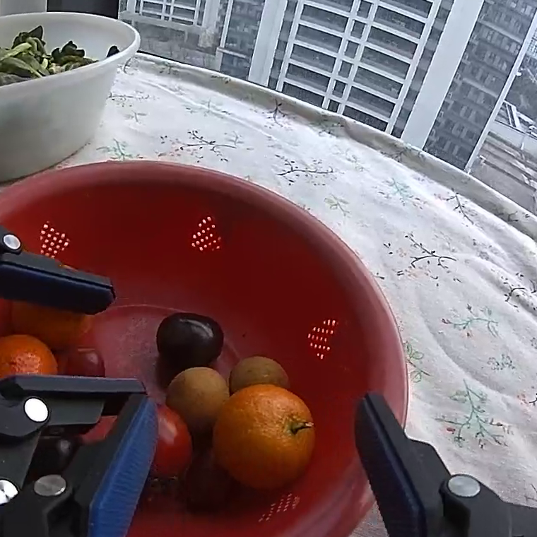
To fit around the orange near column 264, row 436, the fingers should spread 3.6 centimeters.
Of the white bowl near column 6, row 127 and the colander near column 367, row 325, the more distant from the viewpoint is the white bowl.
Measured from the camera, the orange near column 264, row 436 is 14.2 centimeters away.
